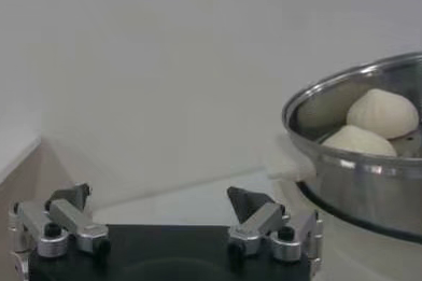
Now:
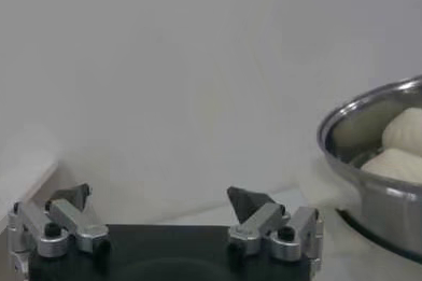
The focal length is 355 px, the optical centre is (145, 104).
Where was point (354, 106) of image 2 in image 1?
[319, 87]
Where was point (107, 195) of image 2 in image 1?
[87, 172]
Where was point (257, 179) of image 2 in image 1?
[233, 159]
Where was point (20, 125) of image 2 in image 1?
[3, 102]
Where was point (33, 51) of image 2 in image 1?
[16, 28]
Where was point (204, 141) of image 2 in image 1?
[182, 121]
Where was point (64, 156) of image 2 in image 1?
[45, 135]
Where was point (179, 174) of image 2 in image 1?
[158, 153]
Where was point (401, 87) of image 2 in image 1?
[363, 71]
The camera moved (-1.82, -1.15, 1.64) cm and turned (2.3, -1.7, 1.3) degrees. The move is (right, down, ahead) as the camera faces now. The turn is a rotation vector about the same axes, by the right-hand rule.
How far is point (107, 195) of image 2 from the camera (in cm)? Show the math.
Same point in image 1: (87, 172)
Lens distortion: small
Without the rotation = (87, 172) rotated by (-2.3, 1.7, -1.3) degrees = (99, 188)
Disparity in x = 99 - 107 = -8 px, too small to triangulate
Depth by eye: about 78.6 cm
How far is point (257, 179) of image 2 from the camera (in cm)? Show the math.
Same point in image 1: (233, 159)
Lens distortion: small
Without the rotation = (233, 159) rotated by (-2.3, 1.7, -1.3) degrees = (246, 172)
Disparity in x = 246 - 257 = -11 px
Pixels from centre = 246 - 145 = 101 px
Depth = (focal length * move right - pixels from centre * move ahead) / disparity = (355 * (-1.82) - 101 * 1.64) / (-11) = (-646.1 - 165.64) / (-11) = -811.74 / (-11) = 73.8 cm
